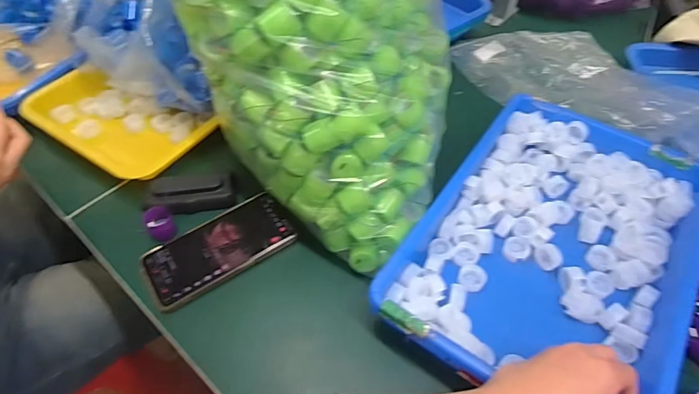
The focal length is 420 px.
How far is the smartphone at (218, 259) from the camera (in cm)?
47.8
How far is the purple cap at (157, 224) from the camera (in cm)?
49.3
